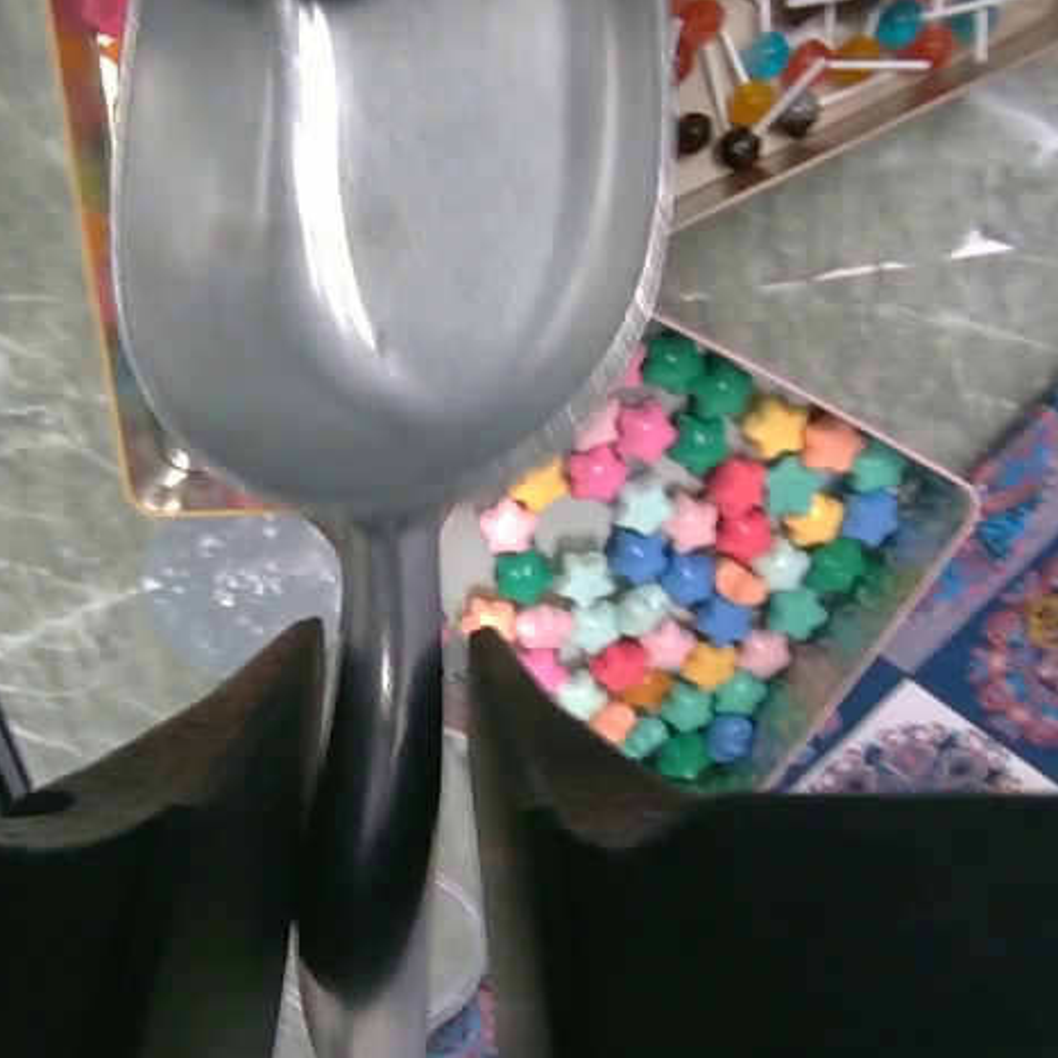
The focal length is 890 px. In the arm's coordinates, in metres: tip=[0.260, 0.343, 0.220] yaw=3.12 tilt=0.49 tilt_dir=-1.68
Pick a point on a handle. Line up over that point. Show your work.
Handle: pixel (374, 800)
Going straight down, the gripper lands at: (393, 645)
Offset right in the image ≈ -0.003 m
Offset up in the image ≈ -0.004 m
Image right, in the arm's axes = (cos(yaw), sin(yaw)) = (cos(3.12), sin(3.12)) = (-1.000, 0.022)
Image up, in the arm's axes = (-sin(yaw), cos(yaw)) = (-0.022, -1.000)
Move = offset right * image right + offset up * image up = -0.003 * (-1.000, 0.022) + (-0.004) * (-0.022, -1.000) = (0.003, 0.004) m
Target = tip + move = (0.260, 0.343) + (0.003, 0.004) = (0.263, 0.347) m
Distance to move = sqrt(0.003^2 + 0.004^2) = 0.005 m
Lined up already (within 0.02 m)? 0.005 < 0.02, so yes
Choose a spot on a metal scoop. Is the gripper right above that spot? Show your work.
Metal scoop: pixel (390, 205)
Going straight down, the gripper lands at: (393, 645)
Offset right in the image ≈ 0.001 m
Offset up in the image ≈ 0.069 m
Image right, in the arm's axes = (cos(yaw), sin(yaw)) = (cos(3.12), sin(3.12)) = (-1.000, 0.022)
Image up, in the arm's axes = (-sin(yaw), cos(yaw)) = (-0.022, -1.000)
Move = offset right * image right + offset up * image up = 0.001 * (-1.000, 0.022) + 0.069 * (-0.022, -1.000) = (-0.003, -0.069) m
Target = tip + move = (0.260, 0.343) + (-0.003, -0.069) = (0.257, 0.274) m
Distance to move = sqrt((-0.003)^2 + (-0.069)^2) = 0.069 m
Lined up (within 0.02 m)? 0.069 >= 0.02, so no
